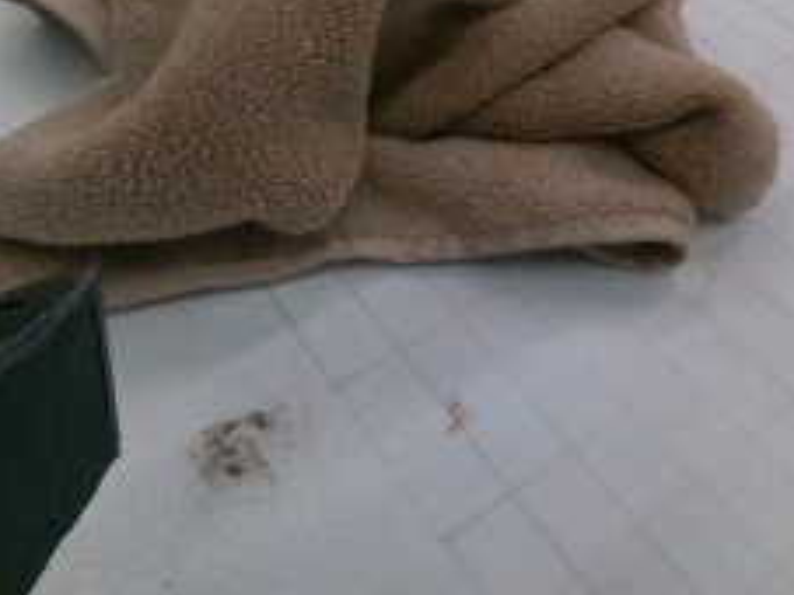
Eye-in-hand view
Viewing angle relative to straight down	36 degrees
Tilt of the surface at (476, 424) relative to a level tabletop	0 degrees
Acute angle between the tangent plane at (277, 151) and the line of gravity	31 degrees
